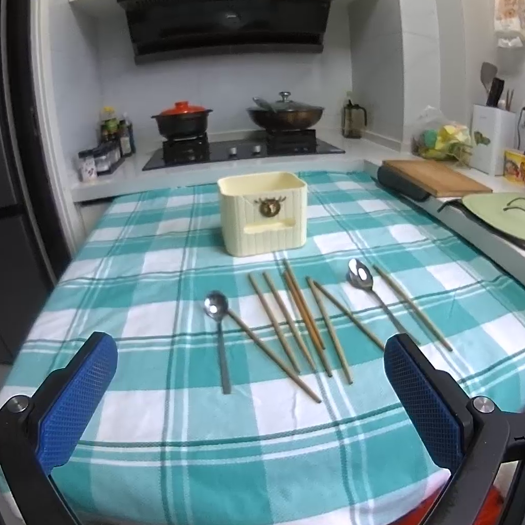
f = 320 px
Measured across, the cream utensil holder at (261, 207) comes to 0.16 meters.
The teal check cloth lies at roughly 0.26 meters from the camera.
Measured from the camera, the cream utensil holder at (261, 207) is 0.56 meters away.
